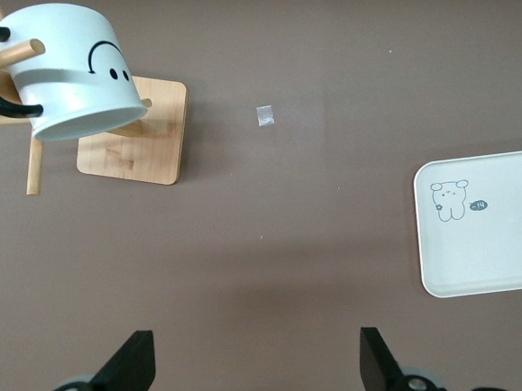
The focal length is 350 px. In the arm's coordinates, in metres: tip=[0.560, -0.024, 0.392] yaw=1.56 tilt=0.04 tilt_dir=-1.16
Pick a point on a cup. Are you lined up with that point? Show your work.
Cup: pixel (76, 75)
Going straight down, the gripper lands at: (283, 218)
Gap right in the picture ≈ -0.153 m
Gap up in the picture ≈ 0.155 m
Picture right, in the arm's axes = (cos(yaw), sin(yaw)) = (cos(1.56), sin(1.56)) = (0.011, 1.000)
Picture up, in the arm's axes = (-sin(yaw), cos(yaw)) = (-1.000, 0.011)
Move = gap right × picture right + gap up × picture up = -0.153 × (0.011, 1.000) + 0.155 × (-1.000, 0.011) = (-0.157, -0.151) m
New position = tip + move = (0.560, -0.024) + (-0.157, -0.151) = (0.403, -0.175) m
Distance to move = √((-0.157)² + (-0.151)²) = 0.218 m
Lined up (within 0.02 m)? 0.218 ≥ 0.02, so no
